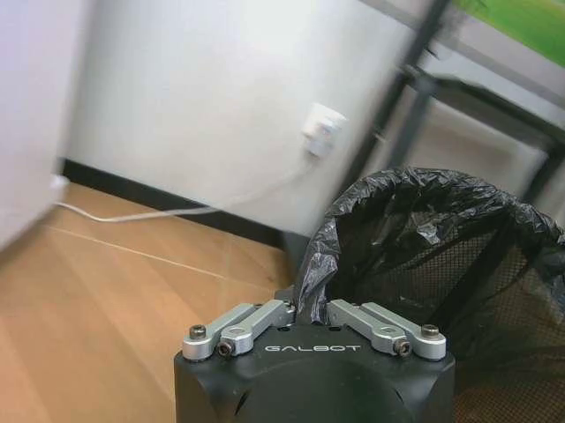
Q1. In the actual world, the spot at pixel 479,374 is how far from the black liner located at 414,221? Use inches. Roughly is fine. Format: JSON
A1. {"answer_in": 5}

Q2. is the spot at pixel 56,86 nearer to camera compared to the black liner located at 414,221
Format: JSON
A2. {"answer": false}

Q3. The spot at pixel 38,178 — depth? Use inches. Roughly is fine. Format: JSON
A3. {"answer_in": 24}

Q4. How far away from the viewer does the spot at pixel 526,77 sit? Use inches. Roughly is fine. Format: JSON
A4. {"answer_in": 37}

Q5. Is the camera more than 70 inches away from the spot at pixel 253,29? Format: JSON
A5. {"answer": false}

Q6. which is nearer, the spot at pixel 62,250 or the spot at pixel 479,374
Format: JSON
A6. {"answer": "spot at pixel 479,374"}

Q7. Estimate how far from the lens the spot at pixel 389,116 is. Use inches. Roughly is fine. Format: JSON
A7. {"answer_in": 32}

